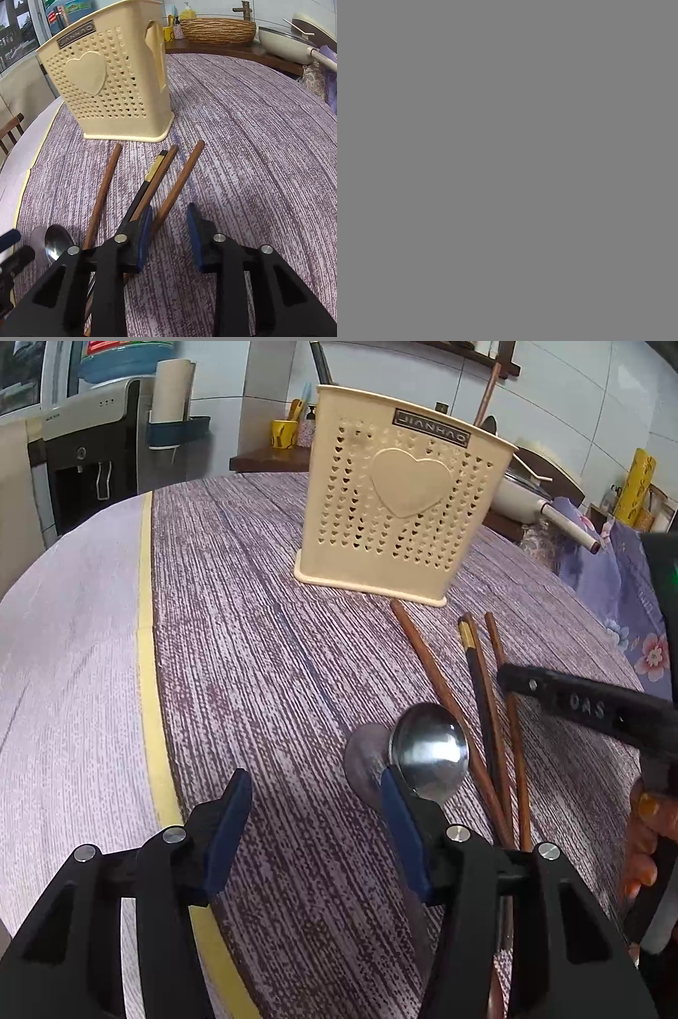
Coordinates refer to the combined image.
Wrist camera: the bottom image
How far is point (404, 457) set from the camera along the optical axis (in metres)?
0.167

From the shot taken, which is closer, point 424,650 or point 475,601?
point 424,650

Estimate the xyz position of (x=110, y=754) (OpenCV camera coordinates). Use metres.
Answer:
(-0.106, 0.034, 0.118)

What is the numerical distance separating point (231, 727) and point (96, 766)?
0.233 ft

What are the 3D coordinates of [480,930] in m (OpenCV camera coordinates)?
(0.027, 0.045, 0.041)

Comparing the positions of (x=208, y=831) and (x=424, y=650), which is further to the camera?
(x=424, y=650)

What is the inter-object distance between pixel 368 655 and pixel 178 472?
847mm

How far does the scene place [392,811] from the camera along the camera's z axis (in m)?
0.092

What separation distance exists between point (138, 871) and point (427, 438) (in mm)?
246

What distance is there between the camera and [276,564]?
10.12 inches

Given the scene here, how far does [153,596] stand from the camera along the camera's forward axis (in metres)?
0.200

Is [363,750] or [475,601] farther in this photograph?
[475,601]

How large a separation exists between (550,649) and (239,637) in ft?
0.939

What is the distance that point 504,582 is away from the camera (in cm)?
34.9

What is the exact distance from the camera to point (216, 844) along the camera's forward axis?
71mm

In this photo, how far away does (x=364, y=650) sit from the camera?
7.95 inches

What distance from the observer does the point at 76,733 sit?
11.9 cm
